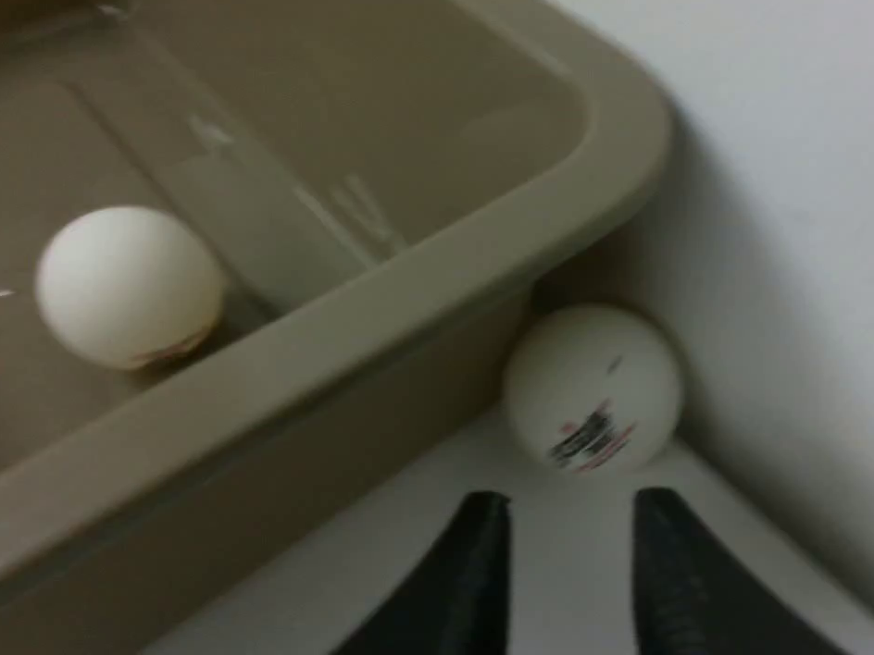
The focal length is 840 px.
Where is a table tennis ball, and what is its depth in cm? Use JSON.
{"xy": [131, 278], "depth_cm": 18.9}
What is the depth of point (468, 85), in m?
0.18
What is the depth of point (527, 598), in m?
0.18
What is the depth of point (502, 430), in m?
0.21
